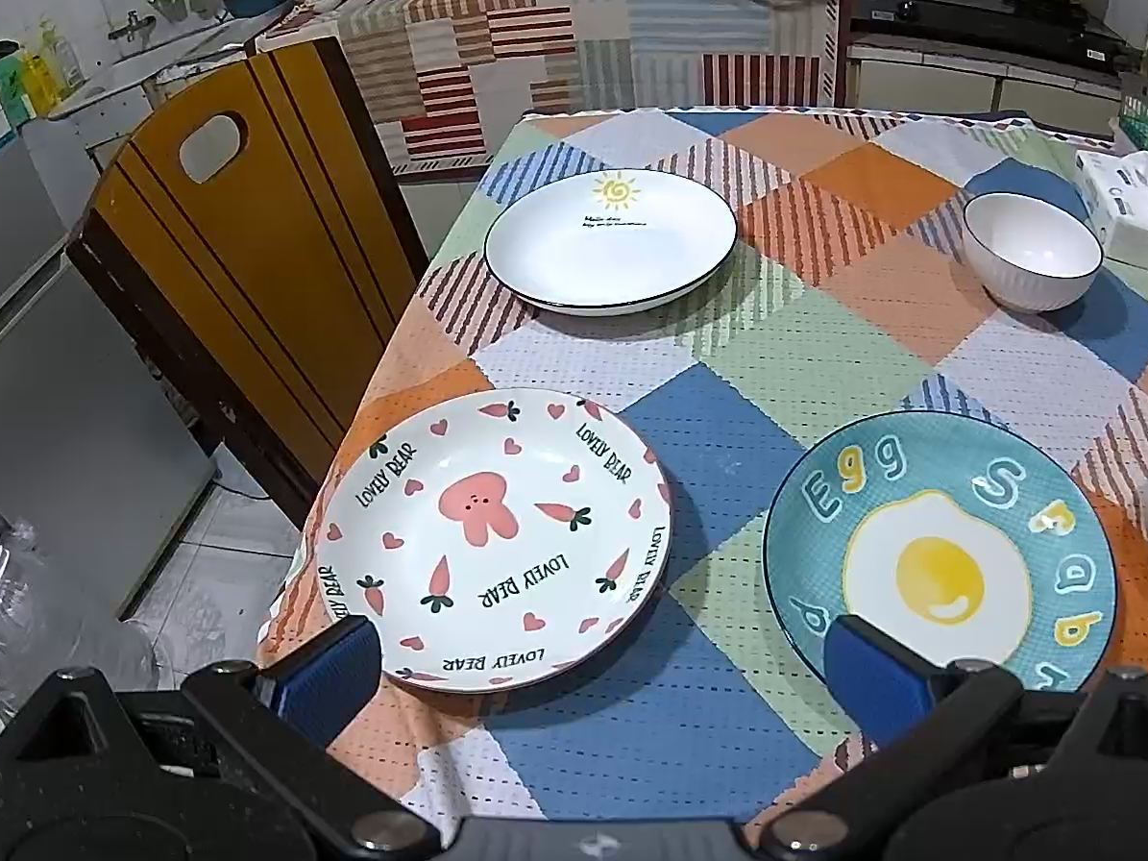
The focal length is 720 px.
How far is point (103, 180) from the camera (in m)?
0.451
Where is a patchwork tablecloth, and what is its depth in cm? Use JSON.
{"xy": [788, 360], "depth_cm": 48.0}
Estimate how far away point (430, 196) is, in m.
1.689
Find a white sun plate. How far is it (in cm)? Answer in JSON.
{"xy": [611, 239], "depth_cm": 58.7}
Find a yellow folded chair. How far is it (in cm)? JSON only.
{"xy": [241, 265], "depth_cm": 61.3}
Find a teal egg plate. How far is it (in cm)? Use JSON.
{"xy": [937, 549], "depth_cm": 36.5}
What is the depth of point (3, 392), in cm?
93.9
